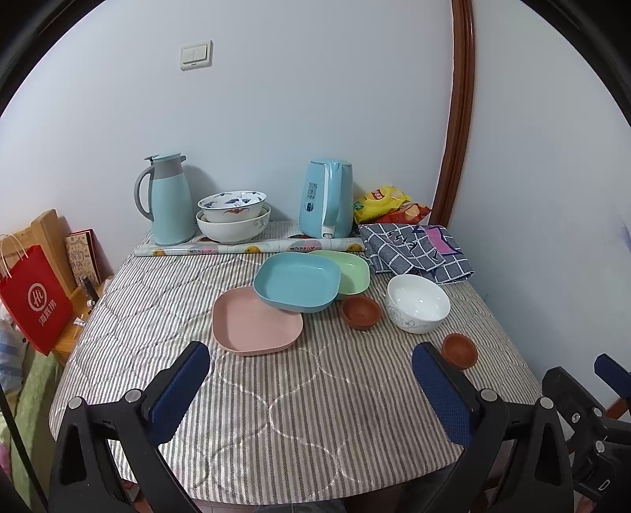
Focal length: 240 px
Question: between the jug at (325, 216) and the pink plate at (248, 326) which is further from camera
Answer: the jug

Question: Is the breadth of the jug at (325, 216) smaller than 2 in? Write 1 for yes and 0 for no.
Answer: 0

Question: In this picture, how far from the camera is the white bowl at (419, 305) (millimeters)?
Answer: 427 mm

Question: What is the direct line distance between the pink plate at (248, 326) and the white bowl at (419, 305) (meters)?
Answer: 0.31 m

